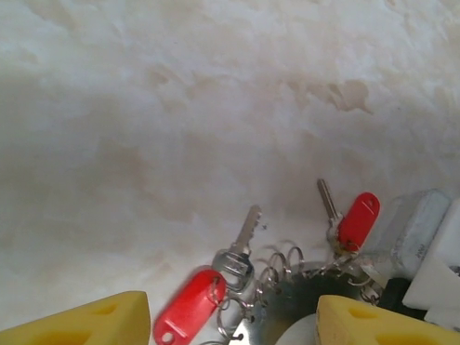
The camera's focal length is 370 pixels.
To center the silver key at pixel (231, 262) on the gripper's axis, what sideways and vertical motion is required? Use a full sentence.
The in-plane displacement from the gripper axis to the silver key at pixel (231, 262) amounts to 0.1 cm left and 6.7 cm down.

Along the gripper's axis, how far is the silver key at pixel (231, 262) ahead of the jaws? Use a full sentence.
The approach-axis offset between the TCP and the silver key at pixel (231, 262) is 10.2 cm.

